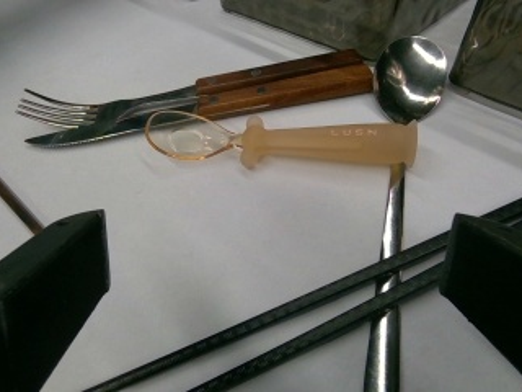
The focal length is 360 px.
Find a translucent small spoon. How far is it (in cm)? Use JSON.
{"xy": [188, 138], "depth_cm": 19.3}
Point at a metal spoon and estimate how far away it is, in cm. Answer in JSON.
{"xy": [411, 61], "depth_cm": 17.8}
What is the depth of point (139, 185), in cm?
17.9
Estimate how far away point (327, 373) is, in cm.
11.4
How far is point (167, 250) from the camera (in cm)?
15.2
